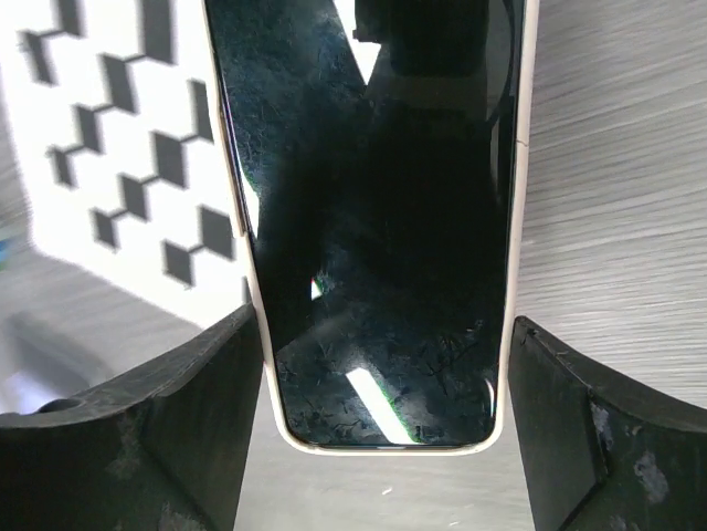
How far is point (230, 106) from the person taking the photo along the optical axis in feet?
0.398

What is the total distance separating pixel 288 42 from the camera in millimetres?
112

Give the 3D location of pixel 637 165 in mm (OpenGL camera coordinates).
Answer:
(109, 39, -174)

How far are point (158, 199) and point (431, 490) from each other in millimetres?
259

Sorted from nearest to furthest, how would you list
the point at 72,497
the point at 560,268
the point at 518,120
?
1. the point at 72,497
2. the point at 518,120
3. the point at 560,268

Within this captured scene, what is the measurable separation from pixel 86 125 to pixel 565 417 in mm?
342

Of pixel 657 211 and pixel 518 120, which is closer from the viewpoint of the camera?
pixel 518 120

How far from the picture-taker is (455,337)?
13.8cm

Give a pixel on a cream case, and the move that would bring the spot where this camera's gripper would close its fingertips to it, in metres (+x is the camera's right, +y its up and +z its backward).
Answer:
(379, 221), offset (-0.004, 0.029, 0.022)

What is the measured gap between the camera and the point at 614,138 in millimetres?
174

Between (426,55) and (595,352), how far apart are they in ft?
0.544

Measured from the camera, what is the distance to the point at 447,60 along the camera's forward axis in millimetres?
109

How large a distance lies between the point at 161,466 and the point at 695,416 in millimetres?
84

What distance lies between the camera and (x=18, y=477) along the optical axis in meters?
0.056

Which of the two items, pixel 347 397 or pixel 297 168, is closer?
pixel 297 168

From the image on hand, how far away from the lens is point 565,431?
0.300 ft

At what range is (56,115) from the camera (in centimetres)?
33.9

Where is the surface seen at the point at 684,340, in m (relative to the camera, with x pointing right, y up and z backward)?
(0.140, -0.032, -0.189)
